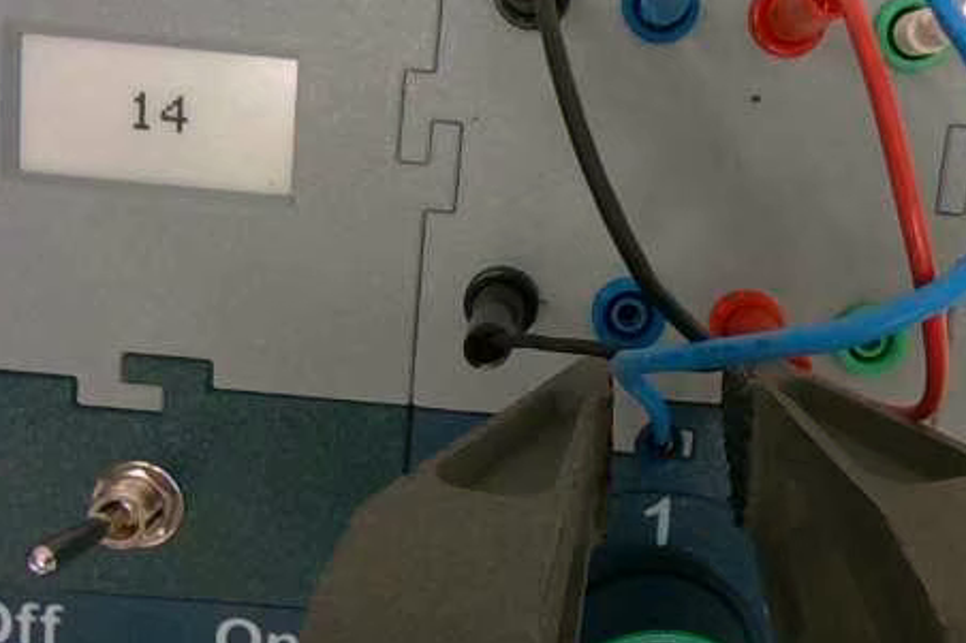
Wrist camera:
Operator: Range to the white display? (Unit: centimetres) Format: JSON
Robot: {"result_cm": 16.3}
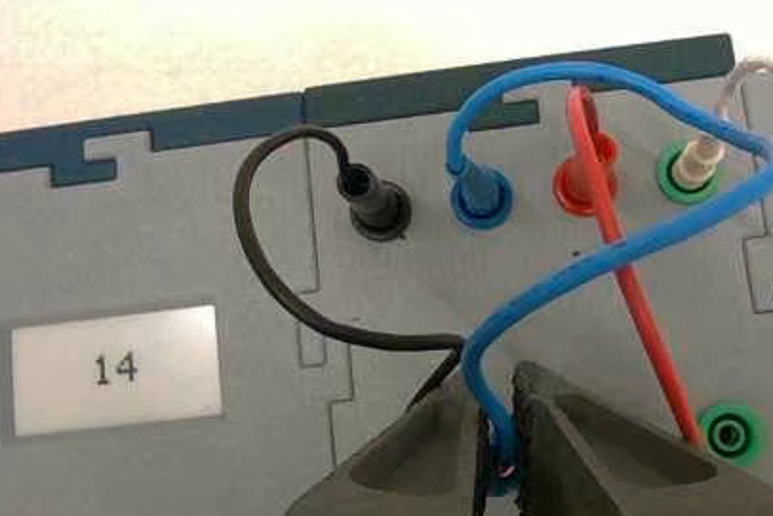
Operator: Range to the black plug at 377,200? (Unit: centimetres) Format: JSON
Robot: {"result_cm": 16.5}
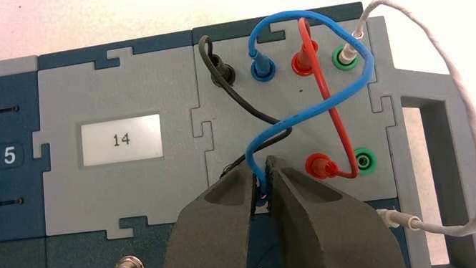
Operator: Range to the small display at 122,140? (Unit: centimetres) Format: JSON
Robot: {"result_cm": 17.9}
